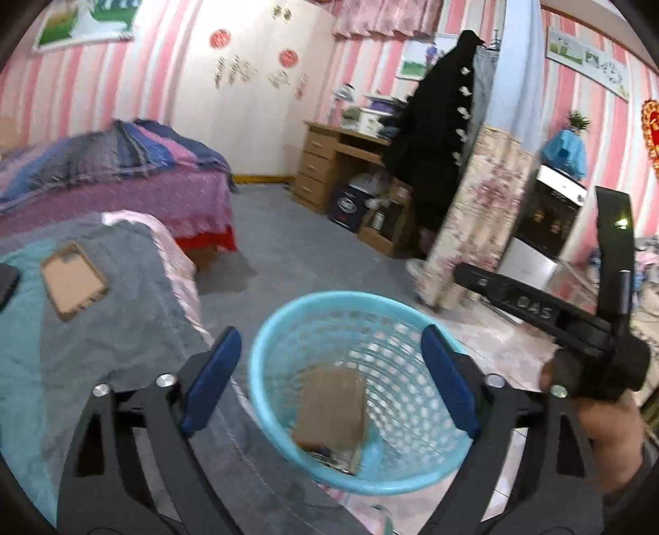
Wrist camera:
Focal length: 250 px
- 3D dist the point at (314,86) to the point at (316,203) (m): 1.44
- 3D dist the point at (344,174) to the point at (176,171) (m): 1.49
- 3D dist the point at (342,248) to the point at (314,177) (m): 0.76
